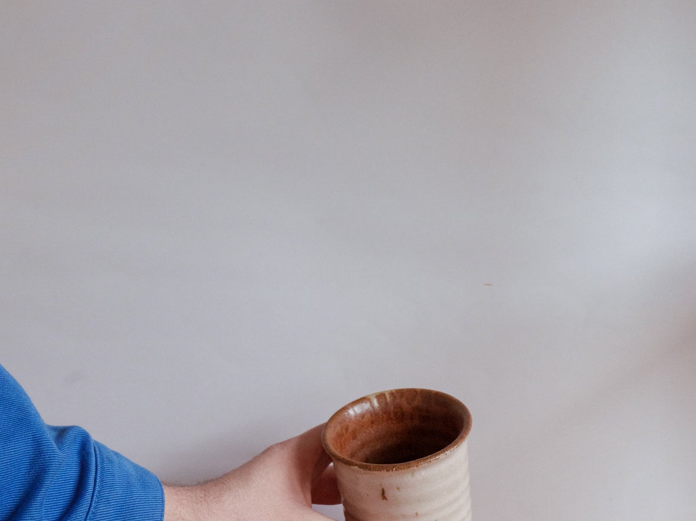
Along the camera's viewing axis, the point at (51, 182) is 29.3 inches out.
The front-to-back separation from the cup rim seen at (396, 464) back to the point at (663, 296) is 5.4 inches.
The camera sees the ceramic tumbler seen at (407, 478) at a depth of 22.0 inches.
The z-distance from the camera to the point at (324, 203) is 28.6 inches.
